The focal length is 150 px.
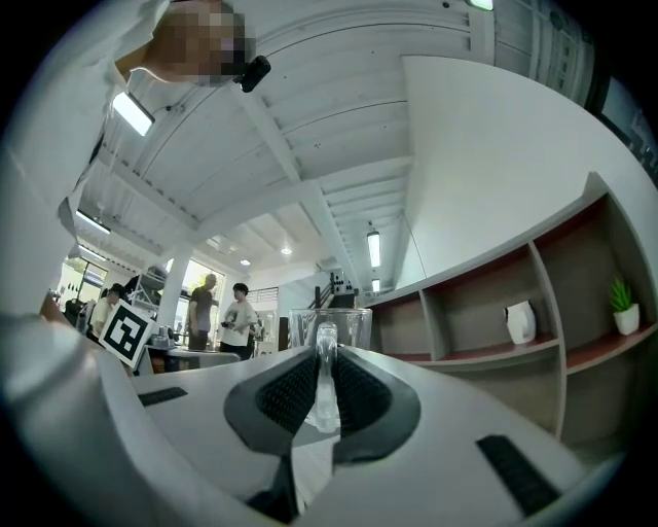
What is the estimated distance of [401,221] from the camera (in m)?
2.54

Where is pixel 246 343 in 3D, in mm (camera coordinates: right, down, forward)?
(-1298, 1217, 2084)

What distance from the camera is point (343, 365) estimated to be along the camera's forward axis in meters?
0.08

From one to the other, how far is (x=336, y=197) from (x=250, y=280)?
4.58 meters

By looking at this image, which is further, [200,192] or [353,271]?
[353,271]

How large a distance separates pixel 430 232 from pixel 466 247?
650 mm

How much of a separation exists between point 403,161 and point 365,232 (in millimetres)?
1527

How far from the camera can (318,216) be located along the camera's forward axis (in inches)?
83.05

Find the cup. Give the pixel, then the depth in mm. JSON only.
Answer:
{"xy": [329, 329], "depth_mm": 101}

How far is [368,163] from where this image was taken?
1426 mm

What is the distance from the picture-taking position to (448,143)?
0.70 metres

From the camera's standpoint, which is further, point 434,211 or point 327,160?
point 327,160

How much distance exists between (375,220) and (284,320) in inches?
108.02

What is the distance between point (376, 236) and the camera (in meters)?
2.30

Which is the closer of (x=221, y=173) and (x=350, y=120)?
(x=350, y=120)

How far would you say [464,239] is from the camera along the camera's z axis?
86.6cm

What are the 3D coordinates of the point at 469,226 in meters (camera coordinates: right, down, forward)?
(0.890, -0.242, 0.777)

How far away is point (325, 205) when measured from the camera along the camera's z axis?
207.2 centimetres
